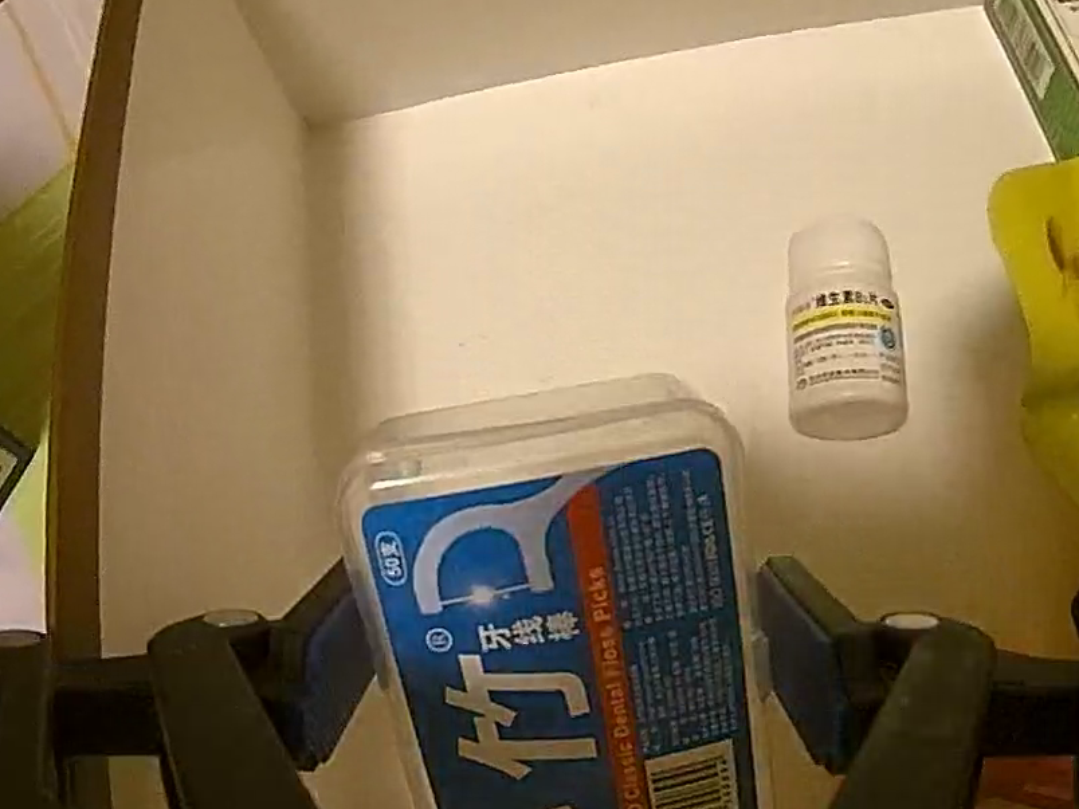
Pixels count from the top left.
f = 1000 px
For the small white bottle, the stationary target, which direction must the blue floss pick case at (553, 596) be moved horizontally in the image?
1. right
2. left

1

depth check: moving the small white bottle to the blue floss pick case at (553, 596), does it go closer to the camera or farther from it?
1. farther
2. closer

2

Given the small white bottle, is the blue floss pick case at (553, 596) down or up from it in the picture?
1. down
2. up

1

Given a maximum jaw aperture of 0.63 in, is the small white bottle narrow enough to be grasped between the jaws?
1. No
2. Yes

1

